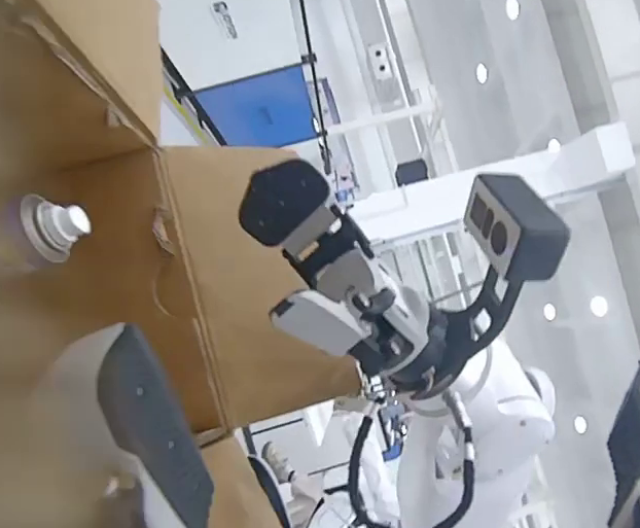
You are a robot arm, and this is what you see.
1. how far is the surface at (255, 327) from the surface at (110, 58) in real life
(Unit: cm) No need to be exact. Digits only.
20
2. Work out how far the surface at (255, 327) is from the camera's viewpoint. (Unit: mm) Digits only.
392
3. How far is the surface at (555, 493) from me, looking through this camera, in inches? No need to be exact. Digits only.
235
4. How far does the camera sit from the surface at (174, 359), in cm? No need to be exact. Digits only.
38
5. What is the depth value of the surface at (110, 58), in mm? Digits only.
344
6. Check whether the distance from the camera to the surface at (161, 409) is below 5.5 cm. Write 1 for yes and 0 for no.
0
